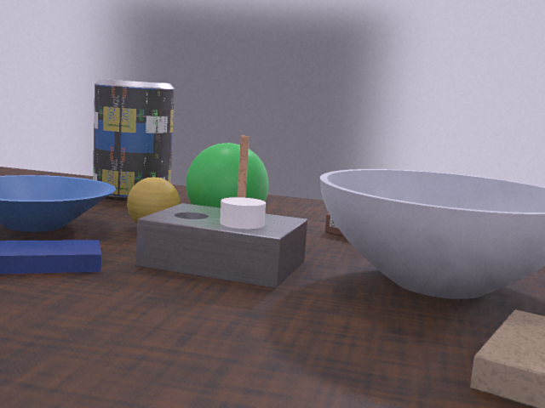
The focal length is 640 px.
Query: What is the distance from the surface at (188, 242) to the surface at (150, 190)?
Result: 10.4 cm
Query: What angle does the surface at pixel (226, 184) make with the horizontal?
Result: 81°
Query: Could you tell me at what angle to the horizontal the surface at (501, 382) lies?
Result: 90°
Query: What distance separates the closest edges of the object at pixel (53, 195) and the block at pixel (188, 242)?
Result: 5.7 cm
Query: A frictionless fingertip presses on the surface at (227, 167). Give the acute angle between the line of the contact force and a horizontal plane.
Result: 31°
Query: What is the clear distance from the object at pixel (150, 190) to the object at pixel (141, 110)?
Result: 8.9 cm
